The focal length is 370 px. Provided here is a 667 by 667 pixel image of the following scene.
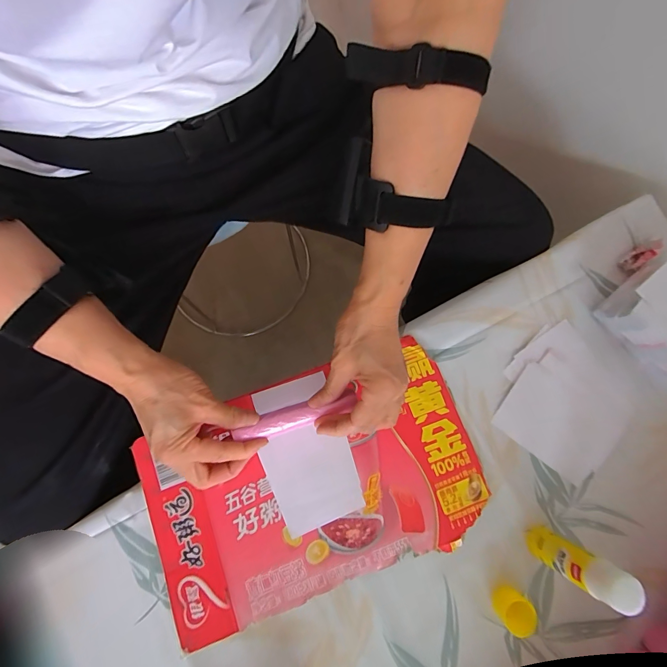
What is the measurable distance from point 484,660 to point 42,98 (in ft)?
1.906

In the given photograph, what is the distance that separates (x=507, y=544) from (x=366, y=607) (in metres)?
0.150

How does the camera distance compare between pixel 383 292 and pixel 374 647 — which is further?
pixel 374 647

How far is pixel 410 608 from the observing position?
1.154 ft

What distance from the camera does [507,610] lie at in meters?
0.341

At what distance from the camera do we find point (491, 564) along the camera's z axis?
36.3cm

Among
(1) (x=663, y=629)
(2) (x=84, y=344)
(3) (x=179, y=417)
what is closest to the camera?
(2) (x=84, y=344)

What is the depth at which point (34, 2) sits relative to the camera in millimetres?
186

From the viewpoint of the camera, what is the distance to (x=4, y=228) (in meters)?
0.249

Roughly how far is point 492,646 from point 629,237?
0.452 m

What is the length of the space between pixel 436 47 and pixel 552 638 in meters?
0.495

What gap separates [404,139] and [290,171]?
0.181 m

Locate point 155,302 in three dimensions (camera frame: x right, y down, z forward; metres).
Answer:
(-0.196, -0.034, 0.411)

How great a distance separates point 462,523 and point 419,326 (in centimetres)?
20.2

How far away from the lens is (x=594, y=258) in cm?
42.4

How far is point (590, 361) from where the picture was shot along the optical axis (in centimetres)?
40.4

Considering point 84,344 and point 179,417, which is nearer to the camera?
point 84,344

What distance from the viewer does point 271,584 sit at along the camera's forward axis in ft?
1.145

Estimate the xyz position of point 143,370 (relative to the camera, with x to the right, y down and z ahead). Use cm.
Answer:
(-14.7, 2.9, 28.9)

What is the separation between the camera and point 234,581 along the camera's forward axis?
349 millimetres

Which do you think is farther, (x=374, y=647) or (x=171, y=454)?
(x=374, y=647)

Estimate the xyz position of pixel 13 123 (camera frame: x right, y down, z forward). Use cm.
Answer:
(-23.4, -15.4, 27.3)

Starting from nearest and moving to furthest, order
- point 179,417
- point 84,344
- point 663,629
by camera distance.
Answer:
point 84,344, point 179,417, point 663,629
